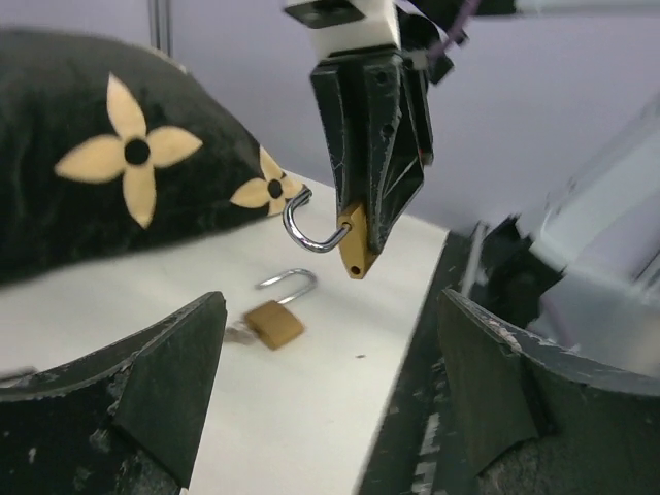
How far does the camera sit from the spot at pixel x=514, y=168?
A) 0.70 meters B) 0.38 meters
A)
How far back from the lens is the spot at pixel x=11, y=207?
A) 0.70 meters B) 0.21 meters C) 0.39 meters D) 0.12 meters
C)
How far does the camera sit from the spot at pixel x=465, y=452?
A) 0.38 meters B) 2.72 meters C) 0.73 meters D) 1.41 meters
A)
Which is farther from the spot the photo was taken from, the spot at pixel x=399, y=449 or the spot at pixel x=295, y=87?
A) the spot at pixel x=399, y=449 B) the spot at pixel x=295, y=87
B)
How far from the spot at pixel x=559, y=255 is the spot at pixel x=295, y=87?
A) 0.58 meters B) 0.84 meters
A)
